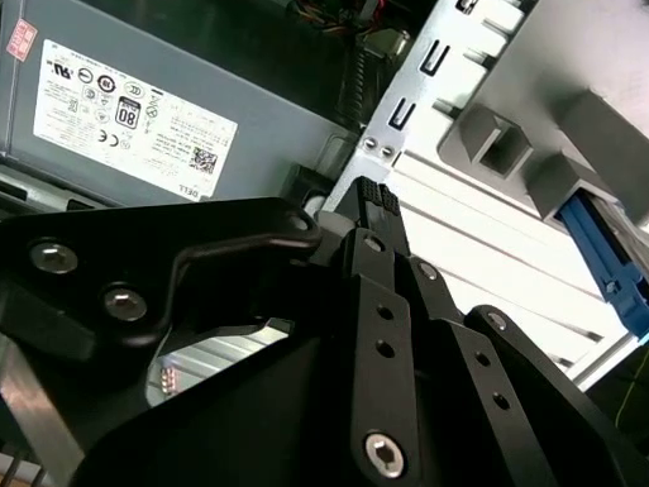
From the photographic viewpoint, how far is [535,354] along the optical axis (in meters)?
0.111

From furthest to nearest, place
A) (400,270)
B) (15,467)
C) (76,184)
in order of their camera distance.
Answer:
(15,467) → (76,184) → (400,270)

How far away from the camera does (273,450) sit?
67 millimetres

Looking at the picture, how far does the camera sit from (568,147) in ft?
1.151

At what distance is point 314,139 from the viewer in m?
0.202

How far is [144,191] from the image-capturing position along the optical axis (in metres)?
0.222

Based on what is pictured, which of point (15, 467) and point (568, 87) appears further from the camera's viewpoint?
point (15, 467)

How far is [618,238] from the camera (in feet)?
0.938

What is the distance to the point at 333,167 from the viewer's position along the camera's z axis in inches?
8.10

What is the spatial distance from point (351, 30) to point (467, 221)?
0.177 metres

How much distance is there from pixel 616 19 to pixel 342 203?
0.260 m

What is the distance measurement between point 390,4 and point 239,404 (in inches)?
5.90

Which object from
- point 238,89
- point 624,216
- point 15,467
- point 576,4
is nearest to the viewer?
point 238,89

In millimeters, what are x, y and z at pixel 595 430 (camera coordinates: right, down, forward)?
(50, 34, 90)

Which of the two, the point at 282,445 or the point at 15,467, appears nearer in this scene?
the point at 282,445

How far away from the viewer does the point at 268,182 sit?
0.214m

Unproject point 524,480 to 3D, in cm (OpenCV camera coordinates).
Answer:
(2.8, 3.3, 6.7)

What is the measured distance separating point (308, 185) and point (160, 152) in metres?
0.065

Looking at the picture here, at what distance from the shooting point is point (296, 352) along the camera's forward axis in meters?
0.087

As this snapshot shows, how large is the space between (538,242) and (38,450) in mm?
399

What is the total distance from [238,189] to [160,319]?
0.148 m

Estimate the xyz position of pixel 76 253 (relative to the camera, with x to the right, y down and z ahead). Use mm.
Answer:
(-38, 2, 78)

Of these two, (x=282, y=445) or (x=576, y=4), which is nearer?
(x=282, y=445)
